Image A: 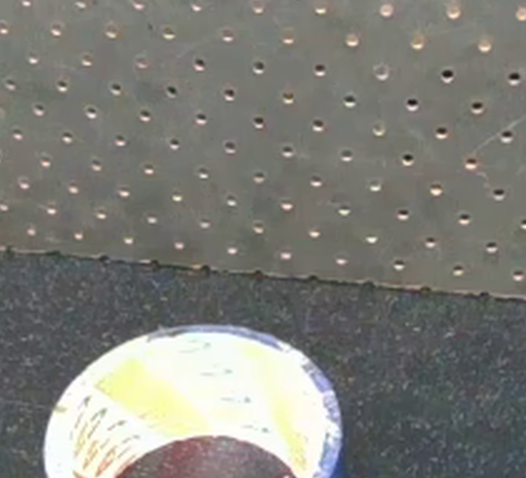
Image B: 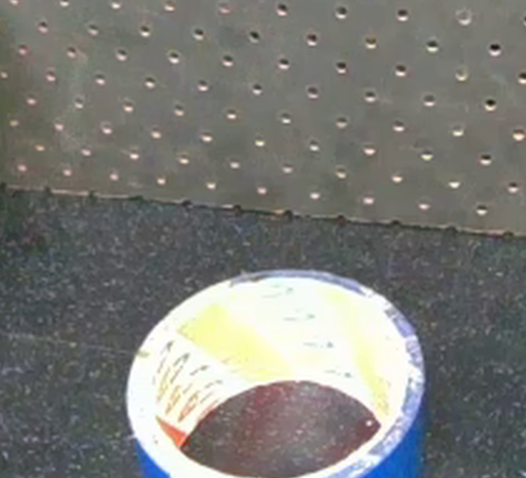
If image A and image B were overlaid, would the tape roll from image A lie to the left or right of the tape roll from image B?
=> Left
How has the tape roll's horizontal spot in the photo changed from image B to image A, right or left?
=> Left
